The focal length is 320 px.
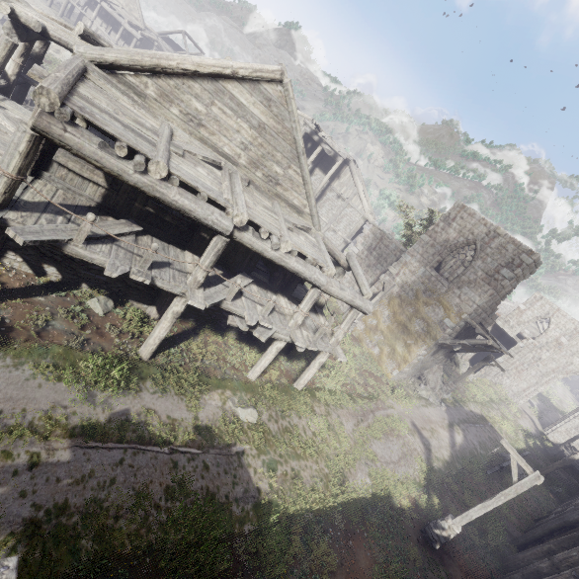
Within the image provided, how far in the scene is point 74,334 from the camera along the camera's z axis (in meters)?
9.03

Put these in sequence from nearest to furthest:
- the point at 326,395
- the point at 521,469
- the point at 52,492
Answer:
the point at 52,492
the point at 326,395
the point at 521,469

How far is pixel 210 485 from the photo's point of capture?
26.2 ft

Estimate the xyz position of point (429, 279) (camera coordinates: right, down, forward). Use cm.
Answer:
(929, -68, 2097)

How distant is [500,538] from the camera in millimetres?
14254

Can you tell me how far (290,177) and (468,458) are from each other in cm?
1916

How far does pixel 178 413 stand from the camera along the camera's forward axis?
29.5ft

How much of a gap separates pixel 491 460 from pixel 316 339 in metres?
18.0

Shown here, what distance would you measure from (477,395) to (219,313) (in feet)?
90.9

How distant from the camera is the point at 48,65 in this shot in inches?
999

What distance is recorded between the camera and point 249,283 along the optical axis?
38.9 feet

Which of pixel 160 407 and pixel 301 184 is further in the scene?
pixel 301 184

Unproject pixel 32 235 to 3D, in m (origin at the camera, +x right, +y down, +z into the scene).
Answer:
(-5.40, -1.13, 6.71)

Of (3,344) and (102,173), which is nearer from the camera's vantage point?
(3,344)

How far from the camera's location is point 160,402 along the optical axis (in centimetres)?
887

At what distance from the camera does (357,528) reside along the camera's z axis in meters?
10.2

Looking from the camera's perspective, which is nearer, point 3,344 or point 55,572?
point 55,572

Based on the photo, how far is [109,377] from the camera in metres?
8.16

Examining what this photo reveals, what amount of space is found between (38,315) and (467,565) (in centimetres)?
1766

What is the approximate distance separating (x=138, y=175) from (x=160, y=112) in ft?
9.27

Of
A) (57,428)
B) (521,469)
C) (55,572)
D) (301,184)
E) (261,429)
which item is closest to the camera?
(55,572)

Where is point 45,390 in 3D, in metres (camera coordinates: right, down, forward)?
(-5.52, 2.30, 7.14)

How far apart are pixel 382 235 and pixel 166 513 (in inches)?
916
